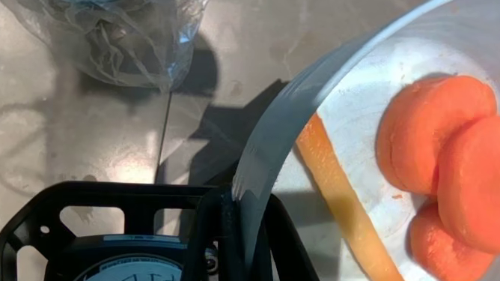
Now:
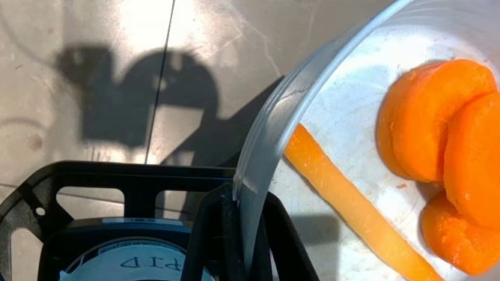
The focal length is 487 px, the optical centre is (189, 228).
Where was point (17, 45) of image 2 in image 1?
[23, 171]
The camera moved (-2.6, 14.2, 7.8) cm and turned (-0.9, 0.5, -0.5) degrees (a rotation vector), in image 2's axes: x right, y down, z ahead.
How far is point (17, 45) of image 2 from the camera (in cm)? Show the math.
Same point in image 1: (23, 171)
Lens distortion: small
Without the rotation = (23, 171) rotated by (0.9, -0.5, 0.5) degrees = (18, 162)
Parallax in y = 162 - 45 = 117 px
Pixels from centre = 162 - 228 = -66 px
Depth = (focal length × move down - pixels from centre × move ahead) / parallax = (487 × 14.2 - (-66) × 7.8) / 117 = (6915.4 - (-514.8)) / 117 = 7430.2 / 117 = 63.5 cm
